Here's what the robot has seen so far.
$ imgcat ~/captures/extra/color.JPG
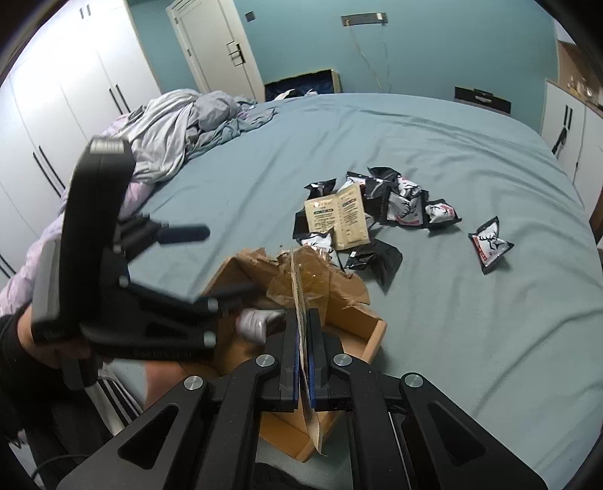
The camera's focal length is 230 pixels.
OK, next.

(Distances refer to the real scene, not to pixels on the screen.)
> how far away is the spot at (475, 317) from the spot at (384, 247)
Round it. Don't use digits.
fourteen centimetres
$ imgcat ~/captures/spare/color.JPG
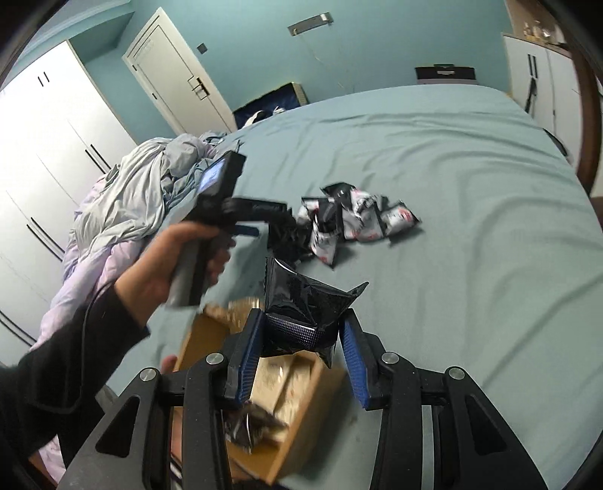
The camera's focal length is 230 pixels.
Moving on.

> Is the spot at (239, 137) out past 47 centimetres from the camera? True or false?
true
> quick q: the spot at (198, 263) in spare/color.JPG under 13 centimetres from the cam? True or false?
false
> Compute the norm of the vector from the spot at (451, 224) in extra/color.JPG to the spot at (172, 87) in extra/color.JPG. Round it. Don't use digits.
two hundred ninety-nine centimetres
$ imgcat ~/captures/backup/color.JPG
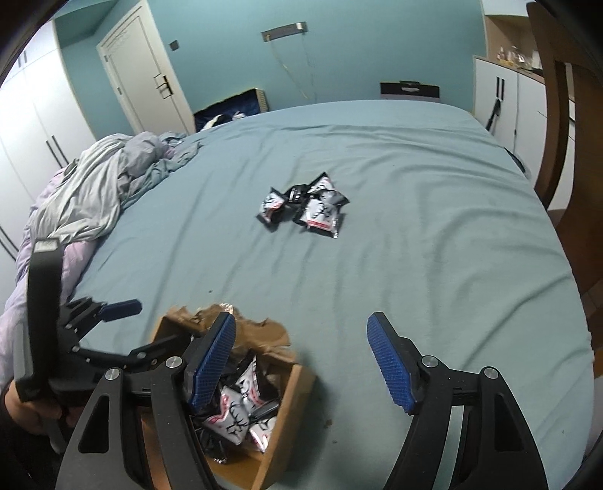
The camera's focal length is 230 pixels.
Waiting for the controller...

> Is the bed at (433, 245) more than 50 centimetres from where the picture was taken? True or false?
false
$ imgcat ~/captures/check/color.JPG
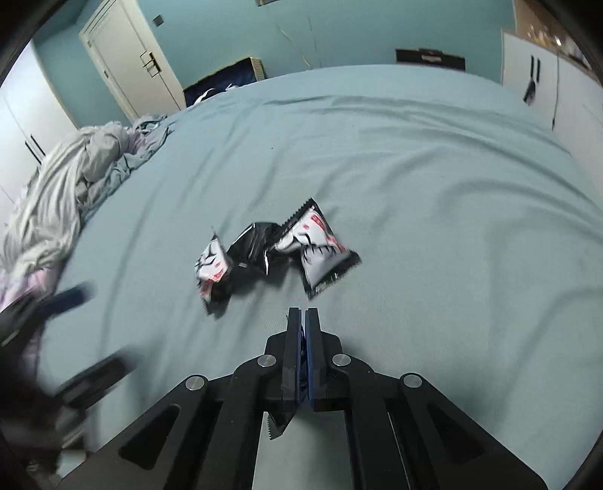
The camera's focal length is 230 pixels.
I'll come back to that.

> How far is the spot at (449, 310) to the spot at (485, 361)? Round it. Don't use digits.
five centimetres
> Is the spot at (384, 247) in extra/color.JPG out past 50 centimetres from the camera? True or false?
false
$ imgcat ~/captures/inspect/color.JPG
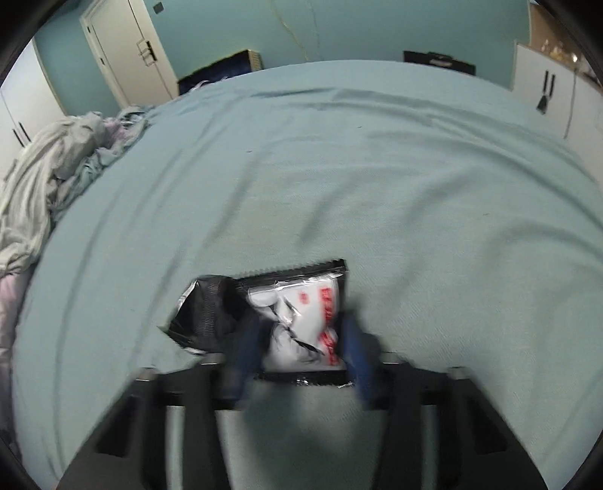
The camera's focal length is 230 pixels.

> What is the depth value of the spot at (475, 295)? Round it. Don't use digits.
eleven centimetres
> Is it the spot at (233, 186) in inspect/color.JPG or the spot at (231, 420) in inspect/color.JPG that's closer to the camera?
the spot at (231, 420) in inspect/color.JPG
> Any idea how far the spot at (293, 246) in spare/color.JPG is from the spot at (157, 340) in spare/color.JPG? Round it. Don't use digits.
thirty-three centimetres
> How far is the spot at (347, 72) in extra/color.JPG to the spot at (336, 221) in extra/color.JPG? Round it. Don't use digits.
one hundred seventy-eight centimetres
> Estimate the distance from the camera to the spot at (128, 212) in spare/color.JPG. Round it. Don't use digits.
sixty-six centimetres
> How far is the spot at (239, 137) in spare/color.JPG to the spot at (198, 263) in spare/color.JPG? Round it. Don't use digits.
ninety-three centimetres
